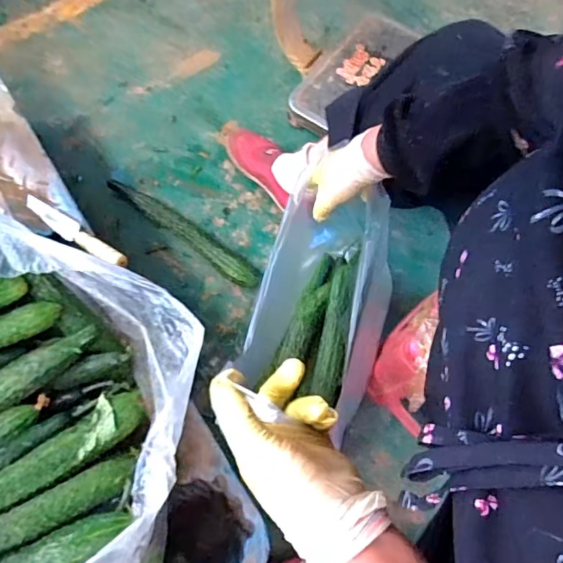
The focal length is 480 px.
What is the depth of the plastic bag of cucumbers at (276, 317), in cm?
77.4
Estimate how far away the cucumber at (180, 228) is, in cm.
86.6
